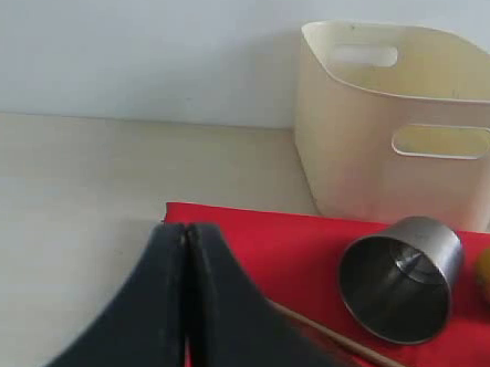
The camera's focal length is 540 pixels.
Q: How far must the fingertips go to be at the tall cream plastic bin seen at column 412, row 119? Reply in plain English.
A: Right now, the tall cream plastic bin seen at column 412, row 119 is 14.1in from the gripper tips.
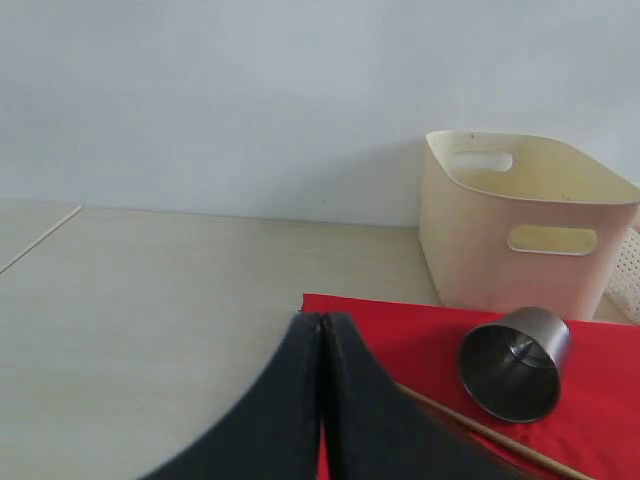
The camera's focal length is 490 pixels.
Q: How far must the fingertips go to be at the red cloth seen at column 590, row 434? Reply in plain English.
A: Right now, the red cloth seen at column 590, row 434 is 12.9in from the gripper tips.
